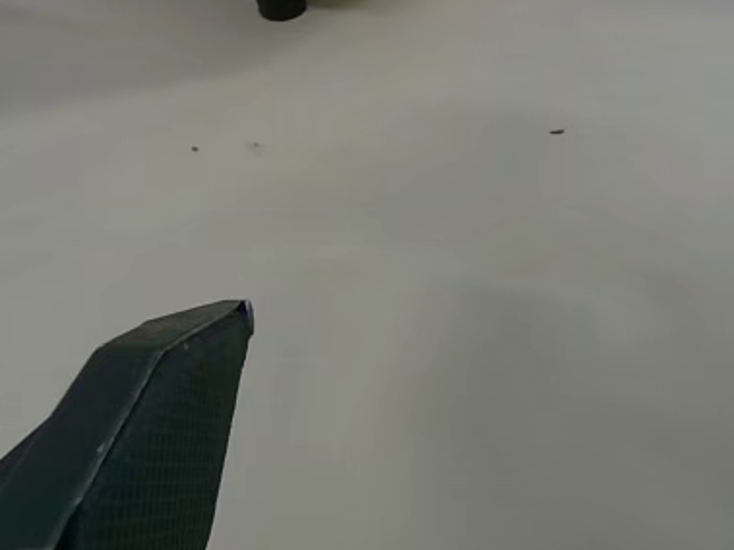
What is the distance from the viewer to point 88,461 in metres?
0.06

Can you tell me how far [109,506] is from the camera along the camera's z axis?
0.06m

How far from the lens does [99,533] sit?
6.3cm

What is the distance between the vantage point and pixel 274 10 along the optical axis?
0.932 feet

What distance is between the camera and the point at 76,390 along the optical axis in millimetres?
72

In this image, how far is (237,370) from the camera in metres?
0.10

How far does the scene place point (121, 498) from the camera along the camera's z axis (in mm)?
66

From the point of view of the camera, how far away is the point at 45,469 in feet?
0.21
